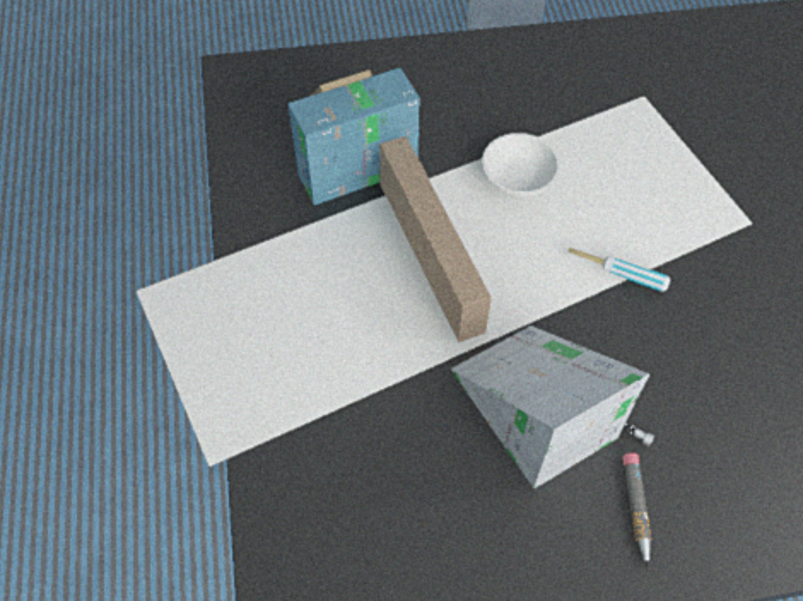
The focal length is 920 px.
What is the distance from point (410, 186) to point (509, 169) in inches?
6.3
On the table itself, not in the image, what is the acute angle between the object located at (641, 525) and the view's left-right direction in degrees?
89
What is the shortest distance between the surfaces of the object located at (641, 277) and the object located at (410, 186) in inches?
5.0
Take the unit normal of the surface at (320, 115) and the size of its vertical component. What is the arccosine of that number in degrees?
0
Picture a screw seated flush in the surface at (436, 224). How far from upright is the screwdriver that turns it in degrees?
0
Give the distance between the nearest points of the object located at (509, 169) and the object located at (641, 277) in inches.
2.9
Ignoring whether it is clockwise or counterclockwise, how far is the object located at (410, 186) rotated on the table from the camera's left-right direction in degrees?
68
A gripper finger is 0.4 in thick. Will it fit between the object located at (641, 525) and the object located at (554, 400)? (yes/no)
Yes.
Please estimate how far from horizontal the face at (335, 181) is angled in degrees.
90
